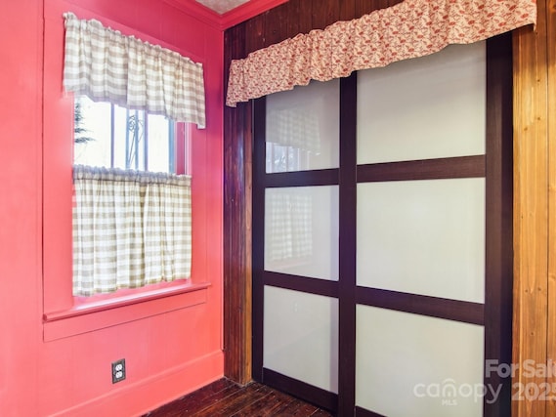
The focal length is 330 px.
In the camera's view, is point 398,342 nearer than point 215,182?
Yes

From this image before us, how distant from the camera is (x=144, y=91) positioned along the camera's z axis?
203 centimetres

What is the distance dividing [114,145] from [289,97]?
3.97 feet

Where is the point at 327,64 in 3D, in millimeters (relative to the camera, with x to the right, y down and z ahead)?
(296, -854, 1962)

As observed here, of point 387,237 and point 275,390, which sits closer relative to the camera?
point 387,237

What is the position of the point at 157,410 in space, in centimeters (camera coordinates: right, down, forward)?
(-78, 132, 213)

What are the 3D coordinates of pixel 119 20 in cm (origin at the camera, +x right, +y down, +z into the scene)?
(-96, -115, 199)

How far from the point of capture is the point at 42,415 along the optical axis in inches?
67.2

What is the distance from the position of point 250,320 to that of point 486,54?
2234 mm

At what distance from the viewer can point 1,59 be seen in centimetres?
158

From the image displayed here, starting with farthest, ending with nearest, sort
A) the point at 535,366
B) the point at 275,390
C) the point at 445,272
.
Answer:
the point at 275,390
the point at 445,272
the point at 535,366

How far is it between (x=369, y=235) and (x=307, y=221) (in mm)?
450

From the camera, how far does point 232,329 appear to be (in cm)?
257

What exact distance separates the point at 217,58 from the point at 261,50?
470mm

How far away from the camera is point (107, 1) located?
1.94m

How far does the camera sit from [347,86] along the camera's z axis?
2057 millimetres

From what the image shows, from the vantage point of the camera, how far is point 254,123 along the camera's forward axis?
251cm

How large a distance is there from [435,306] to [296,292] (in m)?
0.90

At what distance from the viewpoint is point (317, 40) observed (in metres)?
2.01

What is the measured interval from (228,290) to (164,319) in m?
0.53

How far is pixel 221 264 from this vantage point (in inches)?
104

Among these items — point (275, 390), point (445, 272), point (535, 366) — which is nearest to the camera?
point (535, 366)
